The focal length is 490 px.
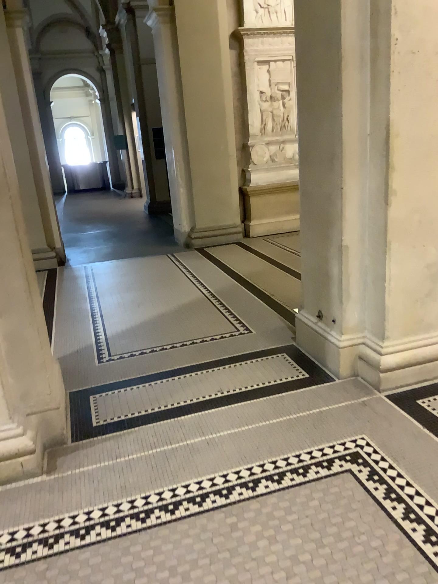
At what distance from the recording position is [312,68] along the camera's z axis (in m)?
2.80

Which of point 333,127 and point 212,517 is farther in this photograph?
point 333,127

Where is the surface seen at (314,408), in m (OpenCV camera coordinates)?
(0.55, 0.69, 2.74)

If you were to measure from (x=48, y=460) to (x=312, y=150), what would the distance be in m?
2.29

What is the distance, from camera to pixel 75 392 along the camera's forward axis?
10.4 feet

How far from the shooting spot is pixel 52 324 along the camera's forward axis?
439cm

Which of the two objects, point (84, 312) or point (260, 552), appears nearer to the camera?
point (260, 552)

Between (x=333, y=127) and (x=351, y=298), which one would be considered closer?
(x=333, y=127)

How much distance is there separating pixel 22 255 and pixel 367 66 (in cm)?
201

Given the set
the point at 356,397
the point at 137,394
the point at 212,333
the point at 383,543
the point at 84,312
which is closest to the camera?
the point at 383,543

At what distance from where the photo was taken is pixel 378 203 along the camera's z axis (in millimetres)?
2758

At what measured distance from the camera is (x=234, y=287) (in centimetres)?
494

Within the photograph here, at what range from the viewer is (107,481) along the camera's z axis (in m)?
2.28

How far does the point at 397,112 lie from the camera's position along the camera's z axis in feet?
8.36

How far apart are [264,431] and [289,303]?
81.8 inches

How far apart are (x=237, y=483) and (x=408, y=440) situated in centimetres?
88

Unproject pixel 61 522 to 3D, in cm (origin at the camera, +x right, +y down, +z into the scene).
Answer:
(-66, 100, 205)

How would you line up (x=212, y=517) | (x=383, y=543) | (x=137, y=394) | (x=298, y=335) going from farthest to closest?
1. (x=298, y=335)
2. (x=137, y=394)
3. (x=212, y=517)
4. (x=383, y=543)

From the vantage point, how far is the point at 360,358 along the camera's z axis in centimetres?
295

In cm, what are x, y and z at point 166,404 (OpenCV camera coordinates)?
(-31, 71, 293)

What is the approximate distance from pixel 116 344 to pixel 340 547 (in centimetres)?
245

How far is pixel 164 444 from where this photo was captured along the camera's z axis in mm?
2529

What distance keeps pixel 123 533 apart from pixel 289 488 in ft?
2.40
